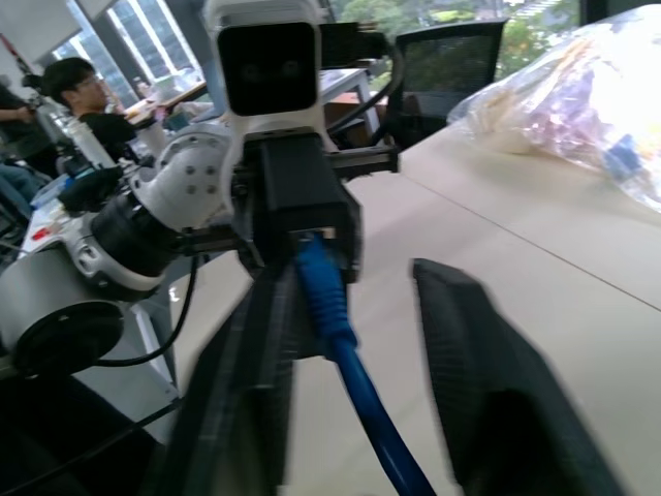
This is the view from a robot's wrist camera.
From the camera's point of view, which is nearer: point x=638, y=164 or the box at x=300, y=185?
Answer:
The closer one is the box at x=300, y=185.
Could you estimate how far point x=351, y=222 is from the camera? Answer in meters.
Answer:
About 0.126m.
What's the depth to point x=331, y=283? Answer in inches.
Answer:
Somewhere near 4.0in.
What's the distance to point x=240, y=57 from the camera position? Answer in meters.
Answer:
Close to 0.153m.
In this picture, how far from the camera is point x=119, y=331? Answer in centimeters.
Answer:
Maybe 26.9cm.
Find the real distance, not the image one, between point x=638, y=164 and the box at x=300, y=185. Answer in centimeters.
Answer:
I'd say 40.0cm.
